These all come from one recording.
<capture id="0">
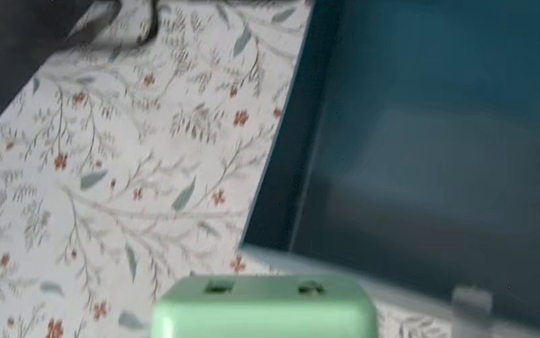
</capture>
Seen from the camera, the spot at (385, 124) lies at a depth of 24.3 cm.
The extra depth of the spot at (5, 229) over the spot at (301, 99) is 25.3 cm.
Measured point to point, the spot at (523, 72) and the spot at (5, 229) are 49.4 cm apart.
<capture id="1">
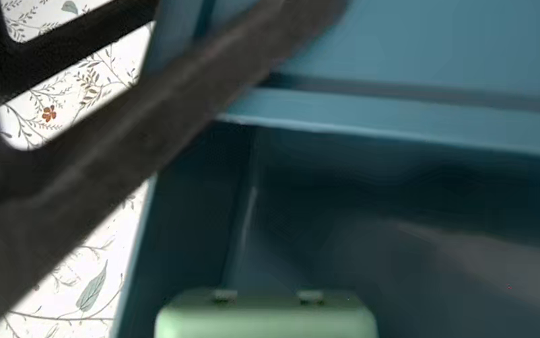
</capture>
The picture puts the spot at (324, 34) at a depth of 8.0 cm.
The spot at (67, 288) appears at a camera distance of 33.9 cm.
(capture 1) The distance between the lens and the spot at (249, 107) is 7.6 cm.
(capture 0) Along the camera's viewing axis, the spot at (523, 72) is 22.8 cm out.
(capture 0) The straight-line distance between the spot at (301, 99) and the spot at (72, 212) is 33.2 cm.
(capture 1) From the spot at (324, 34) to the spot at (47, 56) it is 8.8 cm.
